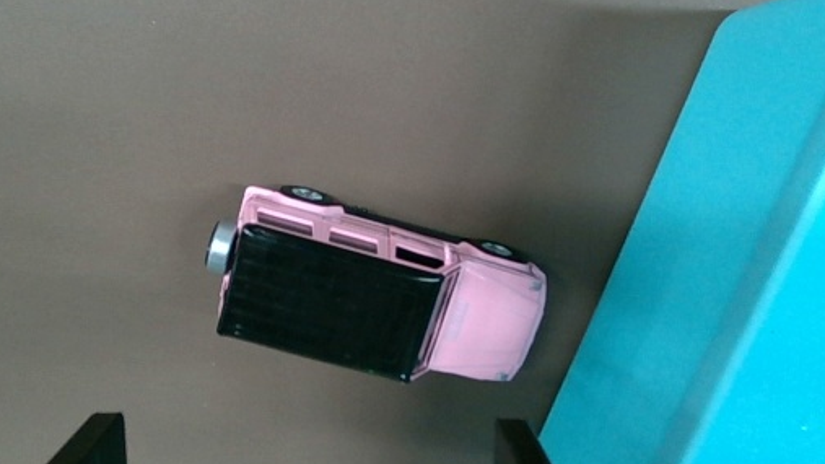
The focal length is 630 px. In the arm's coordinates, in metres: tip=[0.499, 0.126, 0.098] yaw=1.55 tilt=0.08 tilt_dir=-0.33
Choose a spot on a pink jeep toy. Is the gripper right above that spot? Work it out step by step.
Pink jeep toy: pixel (329, 280)
Spot straight below the gripper: (328, 337)
Offset right in the picture ≈ 0.002 m
Offset up in the picture ≈ 0.021 m
Picture right, in the arm's axes = (cos(yaw), sin(yaw)) = (cos(1.55), sin(1.55)) = (0.021, 1.000)
Picture up, in the arm's axes = (-sin(yaw), cos(yaw)) = (-1.000, 0.021)
Move = offset right · picture right + offset up · picture up = 0.002 · (0.021, 1.000) + 0.021 · (-1.000, 0.021) = (-0.021, 0.002) m
Target = tip + move = (0.499, 0.126) + (-0.021, 0.002) = (0.478, 0.128) m
Length of the move = √((-0.021)² + 0.002²) = 0.021 m
Lined up (within 0.02 m)? 0.021 ≥ 0.02, so no
